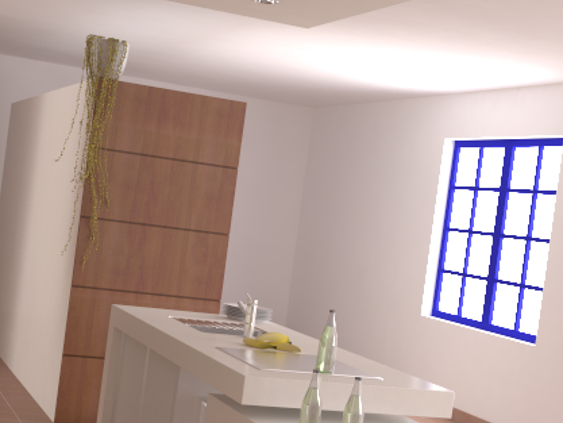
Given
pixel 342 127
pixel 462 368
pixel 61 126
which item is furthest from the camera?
pixel 342 127

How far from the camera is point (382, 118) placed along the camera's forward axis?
10.8 m

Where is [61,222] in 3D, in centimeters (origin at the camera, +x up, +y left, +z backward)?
(-7, 135, -746)

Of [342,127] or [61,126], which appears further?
[342,127]

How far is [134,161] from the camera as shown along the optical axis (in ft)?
23.0

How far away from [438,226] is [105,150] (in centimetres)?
357

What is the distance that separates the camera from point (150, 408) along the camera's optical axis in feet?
17.5

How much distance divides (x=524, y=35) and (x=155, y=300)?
2.60 metres

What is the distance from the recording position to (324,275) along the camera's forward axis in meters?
11.6

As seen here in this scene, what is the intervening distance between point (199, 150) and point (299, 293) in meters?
5.21

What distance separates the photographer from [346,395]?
13.8ft

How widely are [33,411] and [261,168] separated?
5473mm

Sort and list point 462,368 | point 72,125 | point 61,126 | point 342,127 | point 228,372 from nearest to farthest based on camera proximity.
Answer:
point 228,372 < point 72,125 < point 61,126 < point 462,368 < point 342,127

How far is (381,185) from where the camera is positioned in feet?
34.9

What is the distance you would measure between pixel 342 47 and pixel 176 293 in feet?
6.63

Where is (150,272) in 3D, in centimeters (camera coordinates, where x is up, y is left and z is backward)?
(-36, 77, -706)

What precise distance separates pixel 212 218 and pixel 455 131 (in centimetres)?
297

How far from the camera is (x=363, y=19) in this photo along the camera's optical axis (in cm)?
670

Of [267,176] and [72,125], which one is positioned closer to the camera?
[72,125]

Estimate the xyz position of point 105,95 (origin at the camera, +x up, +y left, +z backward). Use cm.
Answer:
(66, 99, -689)

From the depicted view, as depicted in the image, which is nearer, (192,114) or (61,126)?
(192,114)

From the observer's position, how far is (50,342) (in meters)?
7.31

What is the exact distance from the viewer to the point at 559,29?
6.15 m
